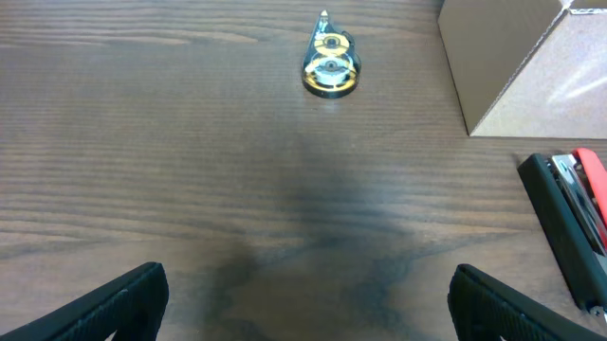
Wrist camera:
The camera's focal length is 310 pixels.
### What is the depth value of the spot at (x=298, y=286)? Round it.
The depth is 17 cm.

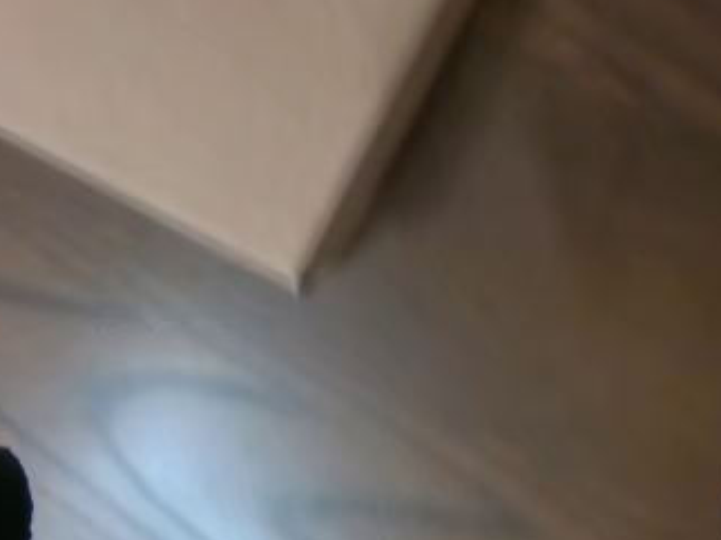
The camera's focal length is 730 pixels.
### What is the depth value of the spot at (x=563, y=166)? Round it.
The depth is 31 cm.

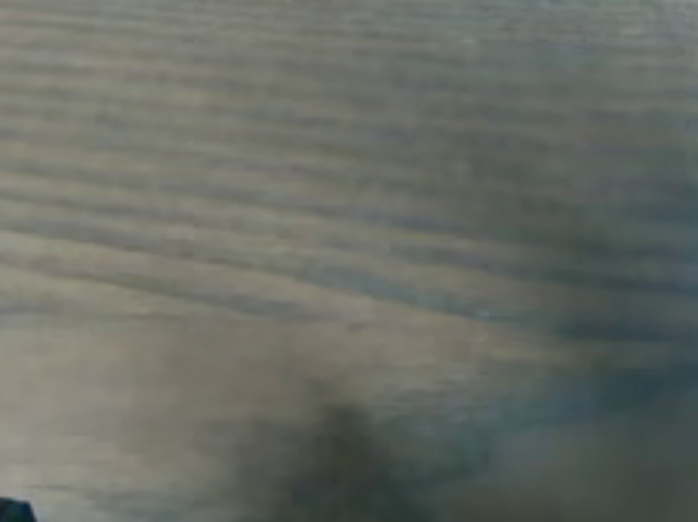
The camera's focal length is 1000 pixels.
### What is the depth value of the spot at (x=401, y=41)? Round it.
The depth is 22 cm.

